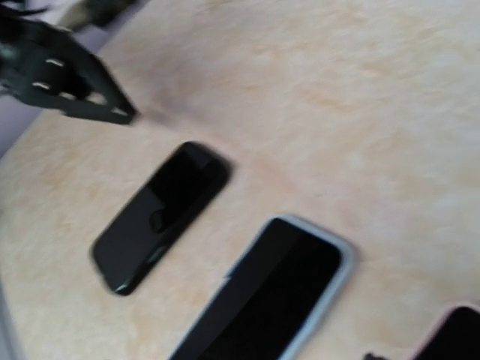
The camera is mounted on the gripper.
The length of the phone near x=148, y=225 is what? 0.153 meters
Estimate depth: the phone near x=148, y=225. 0.338 meters
